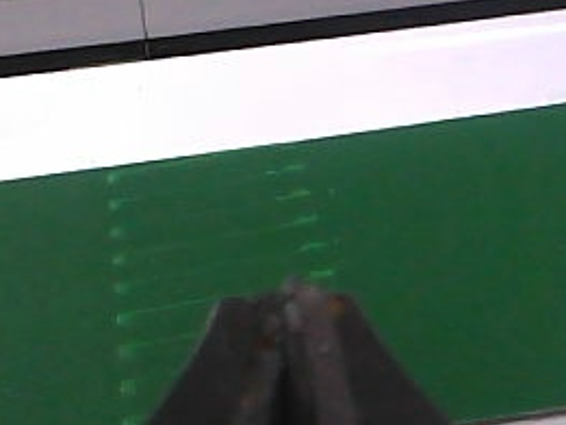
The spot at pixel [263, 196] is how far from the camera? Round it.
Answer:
17 inches
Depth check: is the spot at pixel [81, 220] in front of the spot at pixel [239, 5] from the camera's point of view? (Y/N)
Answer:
Y
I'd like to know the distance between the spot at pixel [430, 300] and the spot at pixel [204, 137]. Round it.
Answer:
8 inches
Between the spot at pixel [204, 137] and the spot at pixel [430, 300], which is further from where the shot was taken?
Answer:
The spot at pixel [204, 137]
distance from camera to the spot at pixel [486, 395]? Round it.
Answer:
14 inches
